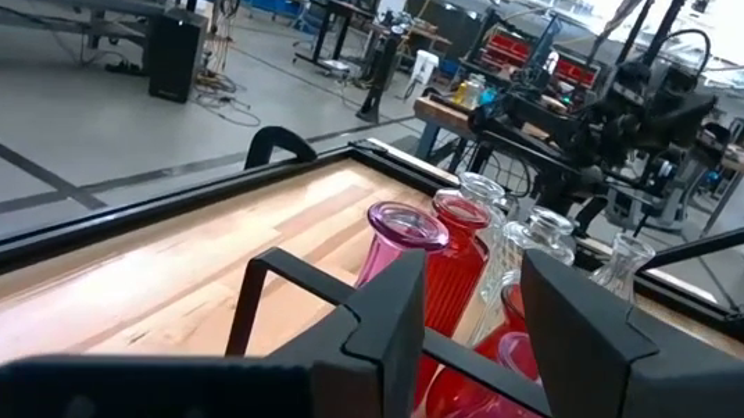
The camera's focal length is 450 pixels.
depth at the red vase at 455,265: 249 millimeters
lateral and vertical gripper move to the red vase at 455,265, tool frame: 1 millimeter left, 68 millimeters down
